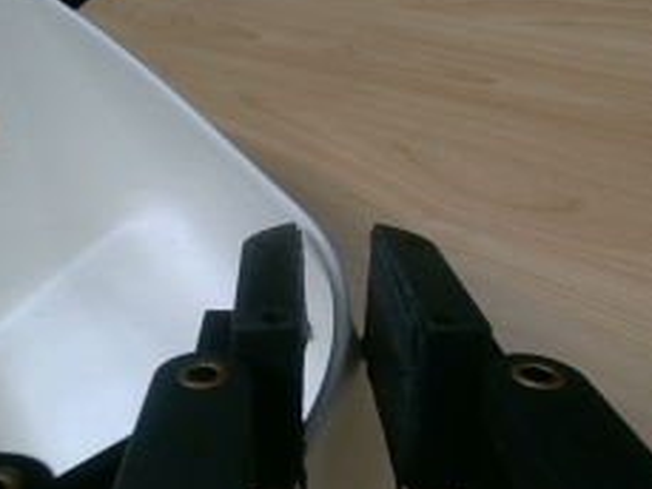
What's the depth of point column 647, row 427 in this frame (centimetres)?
21.2 centimetres
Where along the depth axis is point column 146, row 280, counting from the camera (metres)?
0.298 metres
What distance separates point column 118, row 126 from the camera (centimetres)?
28.5 centimetres
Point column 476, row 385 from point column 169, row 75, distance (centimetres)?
40.8 centimetres
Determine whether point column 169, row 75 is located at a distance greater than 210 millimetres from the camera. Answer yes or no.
yes
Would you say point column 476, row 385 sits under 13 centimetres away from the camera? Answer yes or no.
yes
